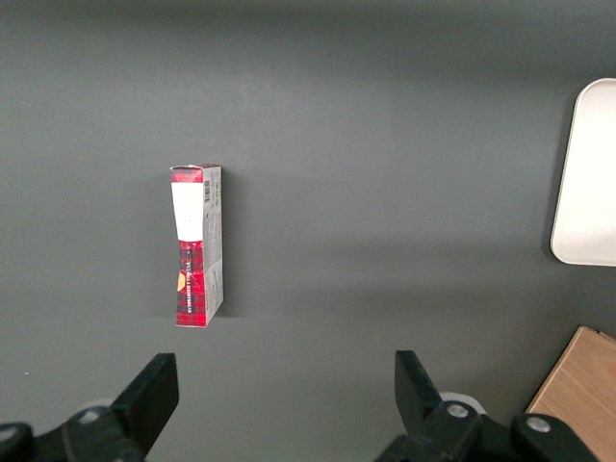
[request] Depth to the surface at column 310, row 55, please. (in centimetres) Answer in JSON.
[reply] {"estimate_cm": 49.7}
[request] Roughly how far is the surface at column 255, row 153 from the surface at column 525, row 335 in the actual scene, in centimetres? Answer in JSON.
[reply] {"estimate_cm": 49.9}
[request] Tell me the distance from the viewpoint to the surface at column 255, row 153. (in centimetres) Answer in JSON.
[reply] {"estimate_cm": 52.4}
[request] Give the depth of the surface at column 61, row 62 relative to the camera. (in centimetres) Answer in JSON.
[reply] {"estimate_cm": 49.6}
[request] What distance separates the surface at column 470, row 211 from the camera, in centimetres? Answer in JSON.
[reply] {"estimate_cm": 54.3}
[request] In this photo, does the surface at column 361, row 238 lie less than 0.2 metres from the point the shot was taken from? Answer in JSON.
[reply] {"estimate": false}
